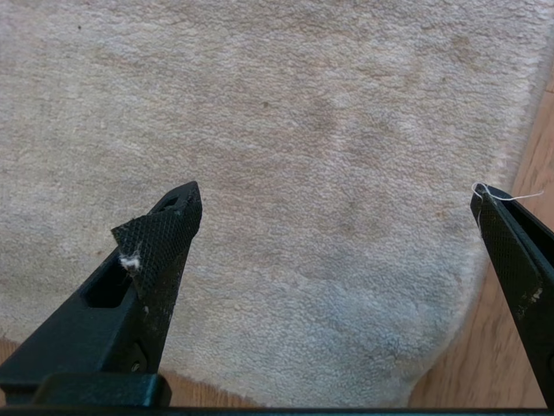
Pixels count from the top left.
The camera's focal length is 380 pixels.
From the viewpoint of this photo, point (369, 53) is 30.6 cm away.
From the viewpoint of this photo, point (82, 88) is 32.9 cm away.
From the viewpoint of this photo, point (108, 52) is 32.1 cm away.
